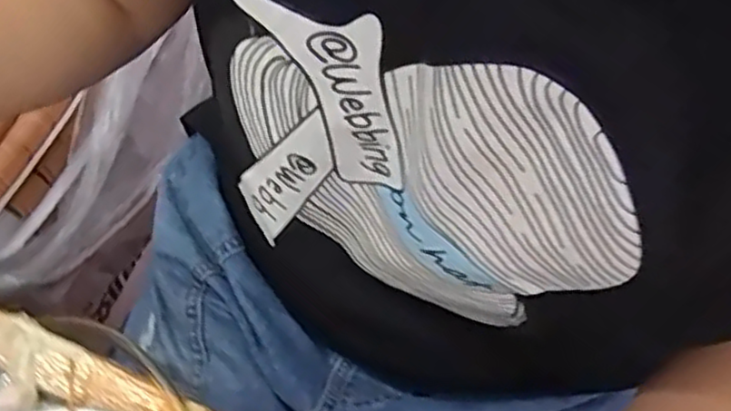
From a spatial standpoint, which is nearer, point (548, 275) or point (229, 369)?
point (548, 275)

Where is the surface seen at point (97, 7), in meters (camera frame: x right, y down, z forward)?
(-0.148, -0.110, 0.378)

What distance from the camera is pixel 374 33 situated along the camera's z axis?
249 millimetres

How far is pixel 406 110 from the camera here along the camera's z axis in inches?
10.53

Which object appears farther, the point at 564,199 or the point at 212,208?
the point at 212,208

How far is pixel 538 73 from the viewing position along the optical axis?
0.749 ft

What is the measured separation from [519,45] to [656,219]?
2.88 inches

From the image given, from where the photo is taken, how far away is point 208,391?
44.9 cm

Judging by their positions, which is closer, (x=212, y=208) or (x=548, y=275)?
(x=548, y=275)

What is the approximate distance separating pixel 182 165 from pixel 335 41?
303 millimetres

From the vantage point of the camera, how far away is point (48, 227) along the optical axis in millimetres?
545

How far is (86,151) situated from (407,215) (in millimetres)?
363

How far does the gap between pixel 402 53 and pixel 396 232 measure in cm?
8.8

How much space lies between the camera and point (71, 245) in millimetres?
561

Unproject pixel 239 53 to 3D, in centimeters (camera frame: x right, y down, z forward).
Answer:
(-4.9, -5.7, 26.9)

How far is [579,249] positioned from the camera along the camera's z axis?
26.9cm

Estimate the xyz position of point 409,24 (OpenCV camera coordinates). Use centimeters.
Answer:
(1.2, -5.8, 24.1)

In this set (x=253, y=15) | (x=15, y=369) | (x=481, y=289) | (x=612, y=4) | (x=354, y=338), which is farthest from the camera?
(x=354, y=338)

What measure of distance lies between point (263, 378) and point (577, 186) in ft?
0.921

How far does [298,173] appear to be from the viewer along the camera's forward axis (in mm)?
306

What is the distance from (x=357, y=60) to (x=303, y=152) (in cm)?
5.1

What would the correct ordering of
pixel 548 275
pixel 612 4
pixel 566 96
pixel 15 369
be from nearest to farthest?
pixel 612 4
pixel 566 96
pixel 548 275
pixel 15 369

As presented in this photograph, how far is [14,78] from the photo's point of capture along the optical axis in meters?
0.357
